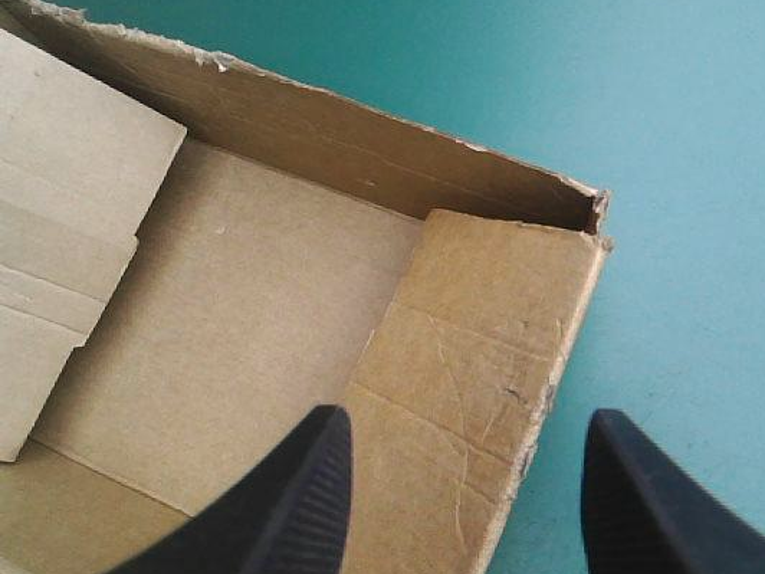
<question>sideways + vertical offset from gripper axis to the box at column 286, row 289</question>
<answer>You'd move 3.3 inches left and 2.2 inches down.</answer>
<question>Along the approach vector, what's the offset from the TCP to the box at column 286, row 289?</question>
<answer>Approx. 8.5 inches.</answer>
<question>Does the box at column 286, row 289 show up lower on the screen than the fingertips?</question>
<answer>No.</answer>
